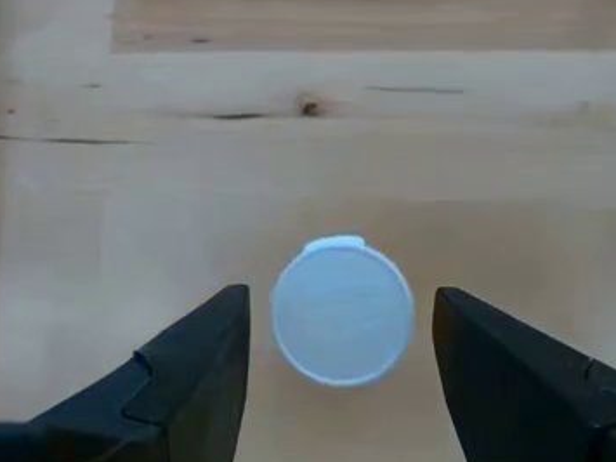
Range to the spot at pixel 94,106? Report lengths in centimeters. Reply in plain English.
From where the picture was taken, the spot at pixel 94,106 is about 18.6 cm away.
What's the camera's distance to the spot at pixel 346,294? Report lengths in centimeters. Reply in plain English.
The estimated depth of the spot at pixel 346,294 from the camera is 10.7 cm.
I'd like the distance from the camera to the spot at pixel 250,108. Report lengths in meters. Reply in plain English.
The camera is separated from the spot at pixel 250,108 by 0.178 m.
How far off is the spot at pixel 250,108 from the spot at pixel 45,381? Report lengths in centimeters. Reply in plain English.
The Euclidean distance from the spot at pixel 45,381 to the spot at pixel 250,108 measures 11.1 cm.
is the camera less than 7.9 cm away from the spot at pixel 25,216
No.
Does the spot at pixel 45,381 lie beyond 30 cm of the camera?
No.
